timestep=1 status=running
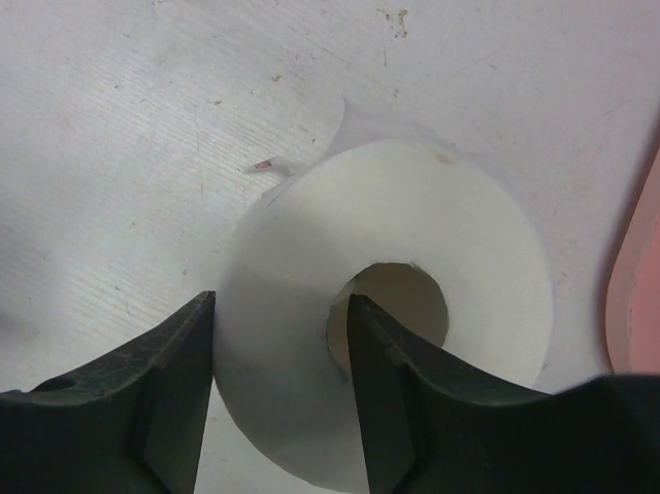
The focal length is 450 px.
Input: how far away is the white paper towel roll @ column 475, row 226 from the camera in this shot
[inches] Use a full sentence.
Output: The range from the camera to the white paper towel roll @ column 475, row 226 is 5.5 inches.
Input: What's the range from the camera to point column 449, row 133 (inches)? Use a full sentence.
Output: By my estimate, point column 449, row 133 is 10.2 inches from the camera.
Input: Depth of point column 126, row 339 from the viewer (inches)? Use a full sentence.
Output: Point column 126, row 339 is at a depth of 9.1 inches.
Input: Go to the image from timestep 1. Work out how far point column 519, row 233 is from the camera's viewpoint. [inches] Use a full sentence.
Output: The distance between the lens and point column 519, row 233 is 5.6 inches.
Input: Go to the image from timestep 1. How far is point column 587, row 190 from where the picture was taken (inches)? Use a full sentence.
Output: The distance between the lens and point column 587, row 190 is 11.0 inches.
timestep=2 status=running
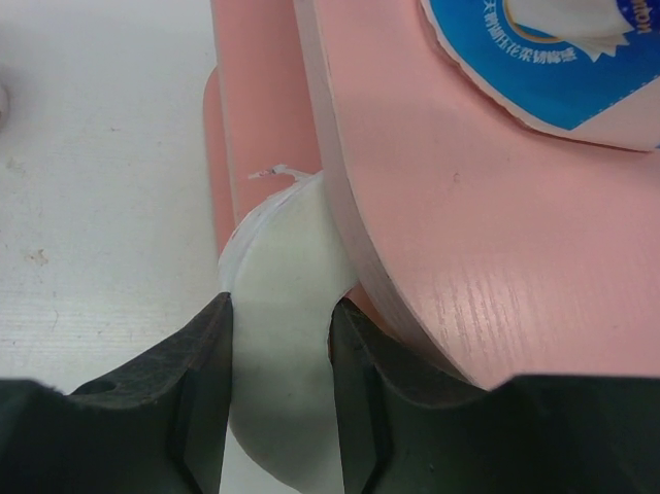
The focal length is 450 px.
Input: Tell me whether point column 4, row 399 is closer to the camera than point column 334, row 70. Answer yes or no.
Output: yes
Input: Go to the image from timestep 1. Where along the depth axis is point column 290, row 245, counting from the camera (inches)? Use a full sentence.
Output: The estimated depth of point column 290, row 245 from the camera is 5.1 inches.
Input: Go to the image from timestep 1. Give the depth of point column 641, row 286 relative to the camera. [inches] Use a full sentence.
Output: The camera sees point column 641, row 286 at a depth of 10.1 inches.
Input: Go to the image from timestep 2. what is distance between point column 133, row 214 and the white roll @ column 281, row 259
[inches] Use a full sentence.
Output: The white roll @ column 281, row 259 lies at a distance from point column 133, row 214 of about 14.3 inches.
